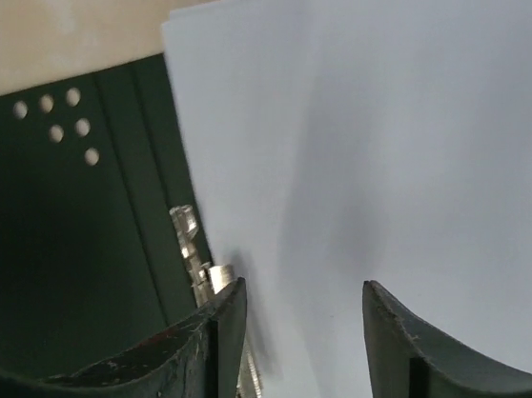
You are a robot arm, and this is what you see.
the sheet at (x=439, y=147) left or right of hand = right
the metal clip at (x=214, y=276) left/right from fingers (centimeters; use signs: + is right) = -4.7
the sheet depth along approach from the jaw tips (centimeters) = 6.7
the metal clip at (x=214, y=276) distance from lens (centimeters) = 21.1
